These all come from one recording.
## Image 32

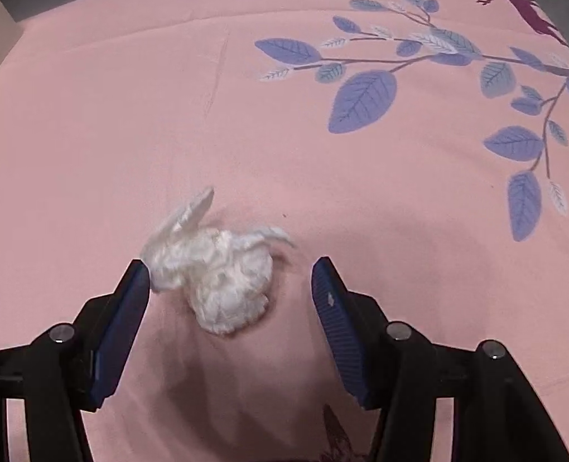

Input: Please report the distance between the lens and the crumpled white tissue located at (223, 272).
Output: Approx. 0.128m
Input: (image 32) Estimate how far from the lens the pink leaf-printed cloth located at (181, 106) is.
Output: Approx. 0.189m
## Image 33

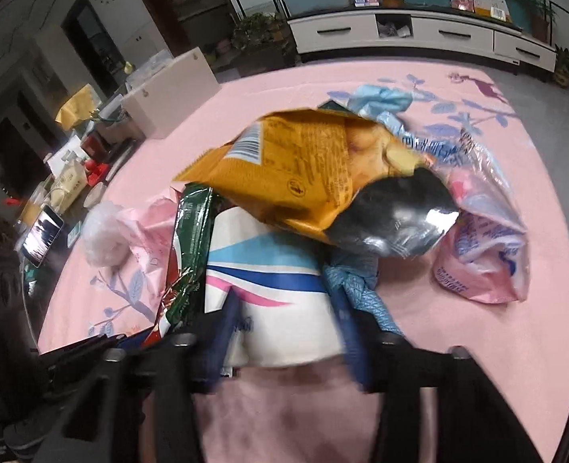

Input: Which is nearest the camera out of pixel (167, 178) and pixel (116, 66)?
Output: Pixel (167, 178)
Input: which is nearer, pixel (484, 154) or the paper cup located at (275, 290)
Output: The paper cup located at (275, 290)
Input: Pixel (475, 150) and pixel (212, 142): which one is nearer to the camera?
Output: Pixel (475, 150)
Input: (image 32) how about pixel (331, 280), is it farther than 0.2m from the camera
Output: No
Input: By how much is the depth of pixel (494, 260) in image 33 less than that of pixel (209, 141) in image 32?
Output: 0.079m
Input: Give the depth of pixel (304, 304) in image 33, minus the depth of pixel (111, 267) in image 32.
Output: -0.047m
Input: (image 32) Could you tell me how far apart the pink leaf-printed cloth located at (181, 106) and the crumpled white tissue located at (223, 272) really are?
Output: Approx. 0.115m
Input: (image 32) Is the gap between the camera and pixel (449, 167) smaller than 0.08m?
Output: No
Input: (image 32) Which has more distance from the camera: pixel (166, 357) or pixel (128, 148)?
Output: Pixel (128, 148)
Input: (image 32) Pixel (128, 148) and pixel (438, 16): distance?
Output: Approx. 0.243m
